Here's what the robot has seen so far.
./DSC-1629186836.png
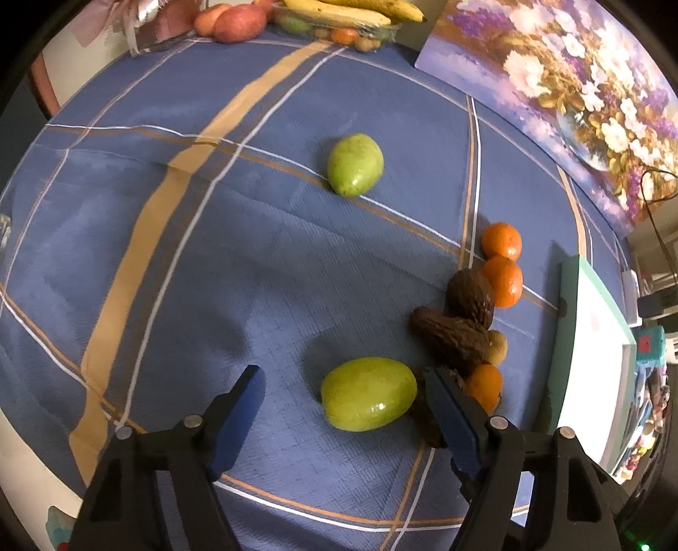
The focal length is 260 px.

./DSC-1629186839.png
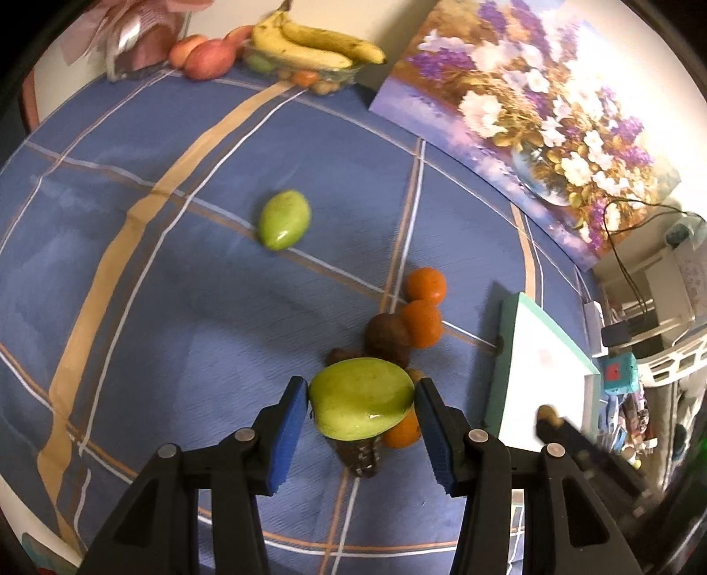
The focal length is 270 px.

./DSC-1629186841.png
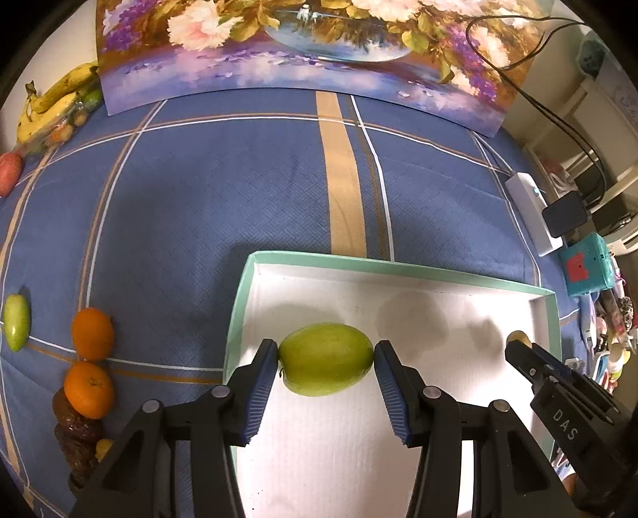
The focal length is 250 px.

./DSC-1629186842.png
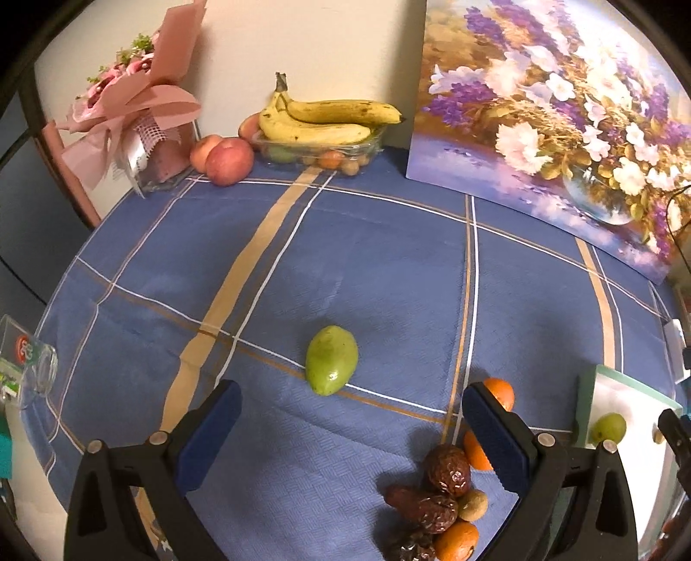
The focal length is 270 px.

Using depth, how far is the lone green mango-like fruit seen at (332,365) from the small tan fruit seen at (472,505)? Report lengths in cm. They're about 14.9 centimetres apart.
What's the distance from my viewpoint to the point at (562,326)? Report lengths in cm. I'd say 21.8 centimetres.
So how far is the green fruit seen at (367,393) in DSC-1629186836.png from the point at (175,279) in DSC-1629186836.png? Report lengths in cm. Around 12.8 centimetres, point to point.
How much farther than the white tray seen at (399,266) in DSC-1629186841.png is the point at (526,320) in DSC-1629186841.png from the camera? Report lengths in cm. Estimated 4.4 centimetres.
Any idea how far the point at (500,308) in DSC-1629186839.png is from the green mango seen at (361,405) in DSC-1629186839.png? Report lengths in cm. I'd say 25.3 centimetres.
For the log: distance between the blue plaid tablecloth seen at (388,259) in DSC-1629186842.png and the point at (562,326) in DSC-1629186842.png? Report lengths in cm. Around 20.8 centimetres.
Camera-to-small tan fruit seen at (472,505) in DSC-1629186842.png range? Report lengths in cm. Somewhere near 13.2 centimetres.
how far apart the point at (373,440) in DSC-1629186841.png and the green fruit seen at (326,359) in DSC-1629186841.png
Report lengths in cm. Estimated: 8.0 centimetres.
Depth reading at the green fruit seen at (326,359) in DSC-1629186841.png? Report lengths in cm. The green fruit seen at (326,359) in DSC-1629186841.png sits about 10.4 centimetres away.
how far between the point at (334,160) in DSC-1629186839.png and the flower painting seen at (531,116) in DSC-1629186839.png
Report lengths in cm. It comes to 32.0 centimetres.
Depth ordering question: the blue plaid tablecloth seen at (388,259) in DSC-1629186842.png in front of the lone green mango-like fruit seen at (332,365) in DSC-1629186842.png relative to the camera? no
